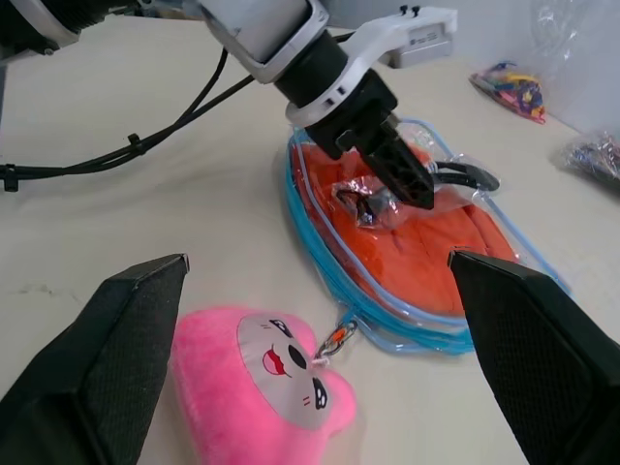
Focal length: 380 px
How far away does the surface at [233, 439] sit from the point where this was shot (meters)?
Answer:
About 0.151 m.
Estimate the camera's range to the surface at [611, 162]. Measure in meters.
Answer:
About 0.493 m.
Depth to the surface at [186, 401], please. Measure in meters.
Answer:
About 0.161 m.
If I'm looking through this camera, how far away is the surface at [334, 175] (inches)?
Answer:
About 13.5 in.
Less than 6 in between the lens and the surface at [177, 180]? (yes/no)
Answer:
No.
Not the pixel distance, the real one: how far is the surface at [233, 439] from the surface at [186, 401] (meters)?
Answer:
About 0.027 m.
